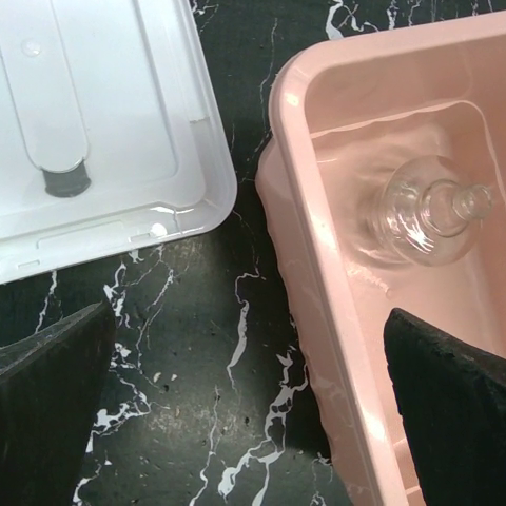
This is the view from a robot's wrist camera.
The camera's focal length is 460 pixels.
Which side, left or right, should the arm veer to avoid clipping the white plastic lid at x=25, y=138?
right
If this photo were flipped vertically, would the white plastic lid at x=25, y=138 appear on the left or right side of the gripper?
left
